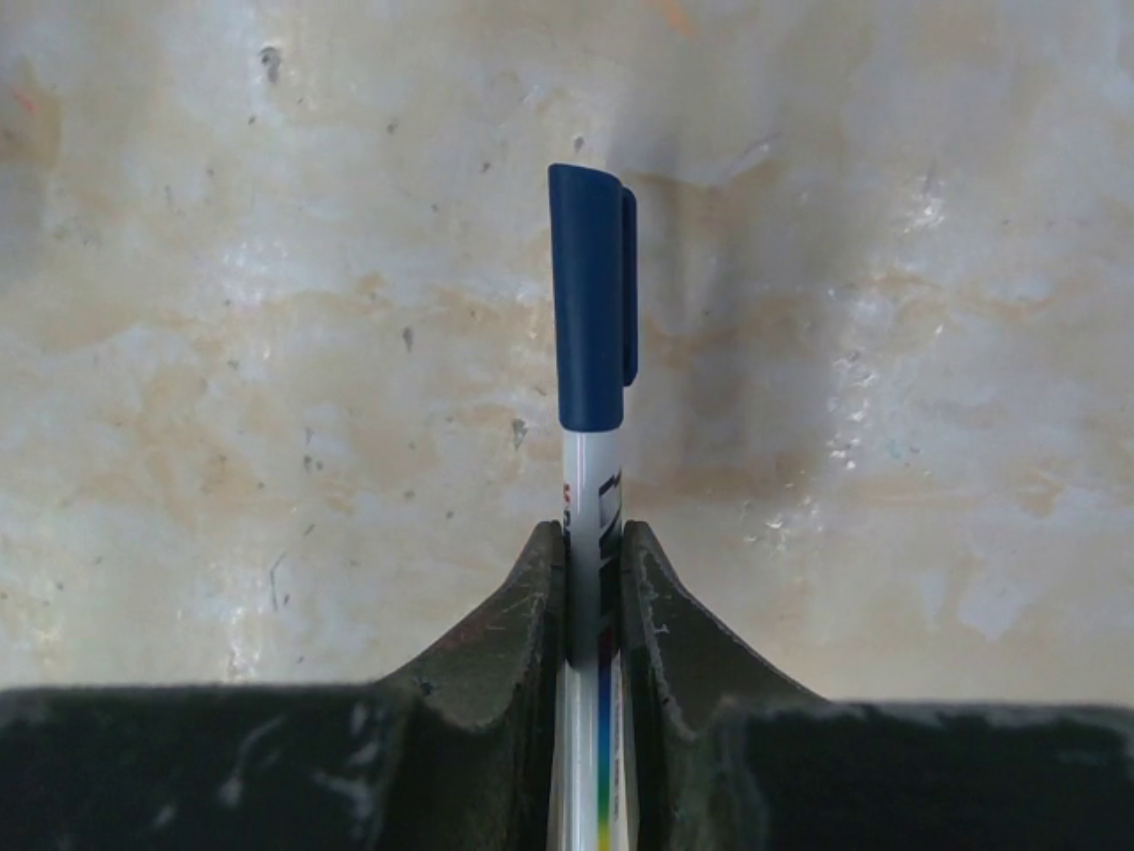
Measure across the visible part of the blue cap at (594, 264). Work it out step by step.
Actual size ~ 4.1 cm
Edges: (590, 169), (602, 429)
Size in the image = sqrt((602 - 590)**2 + (429 - 169)**2) = 260 px
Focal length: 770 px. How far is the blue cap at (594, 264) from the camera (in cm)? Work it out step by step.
Depth = focal length * actual size / size in the image = 770 * 4.1 / 260 = 12.1 cm
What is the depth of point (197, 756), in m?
0.032
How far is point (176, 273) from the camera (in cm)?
16.4
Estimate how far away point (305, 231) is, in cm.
15.5
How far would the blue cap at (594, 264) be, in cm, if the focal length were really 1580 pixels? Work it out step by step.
Depth = focal length * actual size / size in the image = 1580 * 4.1 / 260 = 24.9 cm
